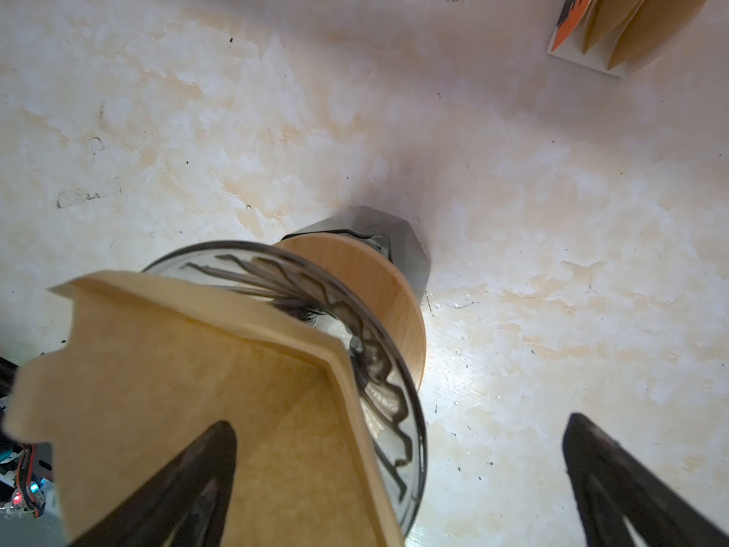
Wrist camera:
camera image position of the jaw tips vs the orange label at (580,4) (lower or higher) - Lower.
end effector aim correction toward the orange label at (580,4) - 10.5cm right / 11.6cm up.
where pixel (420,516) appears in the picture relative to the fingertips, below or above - Below.
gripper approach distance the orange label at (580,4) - 16.1cm.
